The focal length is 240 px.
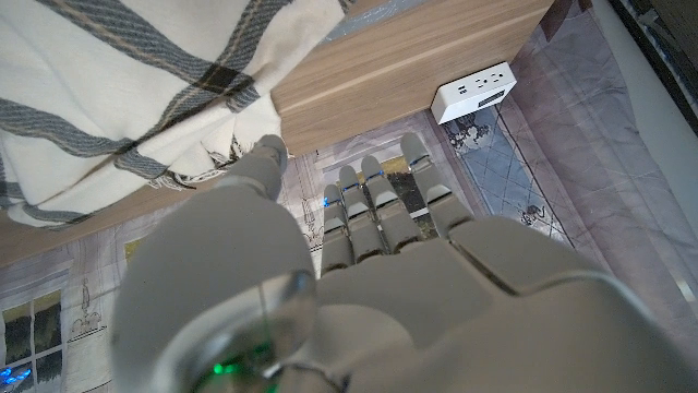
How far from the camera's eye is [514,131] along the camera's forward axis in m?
0.516

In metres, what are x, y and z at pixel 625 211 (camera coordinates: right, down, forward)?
(0.508, 0.015, 0.437)

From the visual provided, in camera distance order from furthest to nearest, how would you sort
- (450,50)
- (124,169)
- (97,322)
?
(97,322) > (450,50) > (124,169)

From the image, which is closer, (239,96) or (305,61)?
(239,96)

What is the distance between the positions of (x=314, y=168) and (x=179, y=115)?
0.299 m

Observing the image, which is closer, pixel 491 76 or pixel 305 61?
pixel 305 61

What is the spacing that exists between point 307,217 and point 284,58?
0.315 m

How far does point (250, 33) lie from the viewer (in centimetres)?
24.3

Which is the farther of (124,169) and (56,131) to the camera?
(124,169)

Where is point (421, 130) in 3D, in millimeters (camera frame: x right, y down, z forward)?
(175, -149, 547)

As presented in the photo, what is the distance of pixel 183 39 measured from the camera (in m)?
0.219

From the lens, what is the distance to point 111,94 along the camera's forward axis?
24.0 cm

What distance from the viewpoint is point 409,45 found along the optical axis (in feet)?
1.169

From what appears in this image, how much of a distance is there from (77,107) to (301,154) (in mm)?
363

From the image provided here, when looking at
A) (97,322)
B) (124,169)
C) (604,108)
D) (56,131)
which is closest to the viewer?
(56,131)

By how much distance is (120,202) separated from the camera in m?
0.508

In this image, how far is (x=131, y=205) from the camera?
1.759 feet

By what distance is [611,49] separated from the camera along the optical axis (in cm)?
48.0

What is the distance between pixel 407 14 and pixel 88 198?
0.494 metres

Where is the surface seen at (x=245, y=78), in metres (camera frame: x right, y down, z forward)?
(-0.114, -0.133, 0.284)

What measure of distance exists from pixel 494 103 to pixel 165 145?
59.5 cm

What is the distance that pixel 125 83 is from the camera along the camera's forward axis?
0.235 meters

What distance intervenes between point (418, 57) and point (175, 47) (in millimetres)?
329
